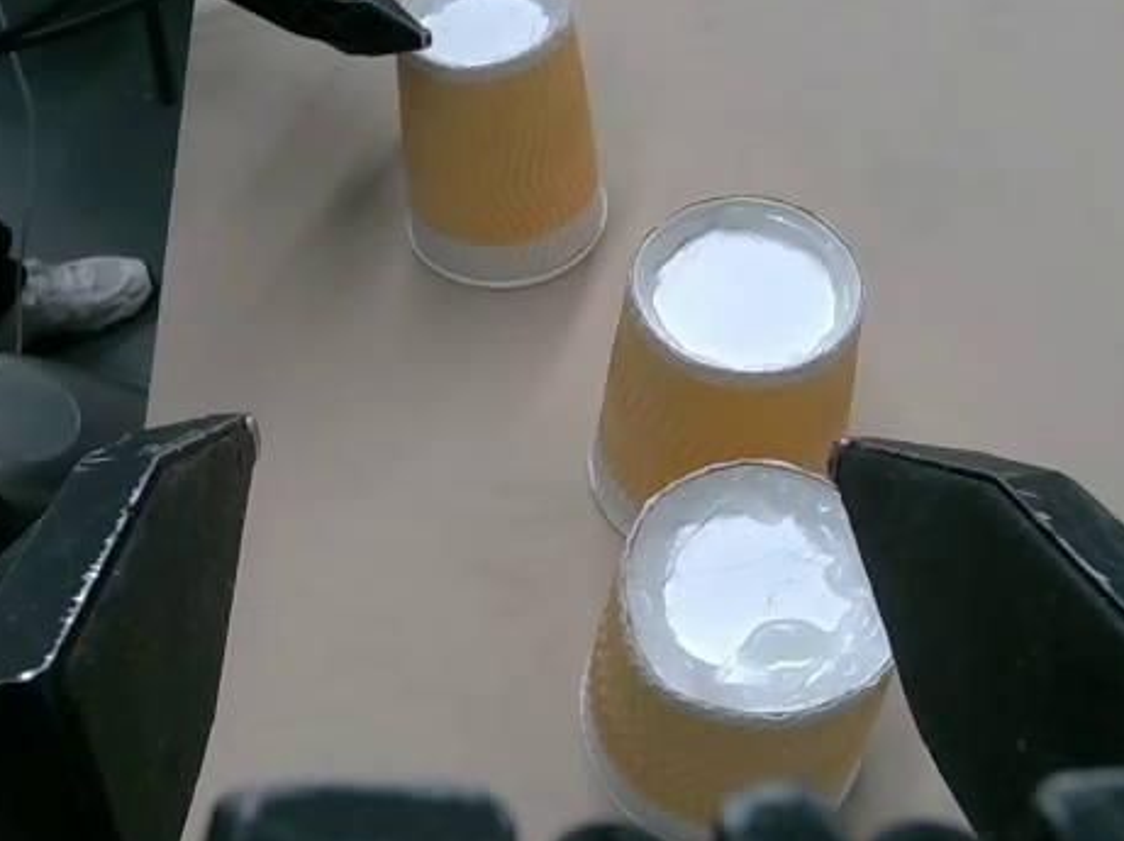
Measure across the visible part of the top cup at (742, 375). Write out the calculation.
Actual size ≈ 5.4 cm
Edge pixels: (615, 348), (849, 398)
Size in the image = √((849 − 615)² + (398 − 348)²) = 239 px
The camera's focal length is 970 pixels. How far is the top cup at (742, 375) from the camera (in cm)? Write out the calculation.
Distance = focal length × actual size / size in the image = 970 × 5.4 / 239 = 21.9 cm
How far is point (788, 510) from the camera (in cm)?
18.6
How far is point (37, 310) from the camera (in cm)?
126.8
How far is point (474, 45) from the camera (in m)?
0.275
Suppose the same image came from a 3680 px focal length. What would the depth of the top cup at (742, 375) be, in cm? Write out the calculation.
Distance = focal length × actual size / size in the image = 3680 × 5.4 / 239 = 83.1 cm
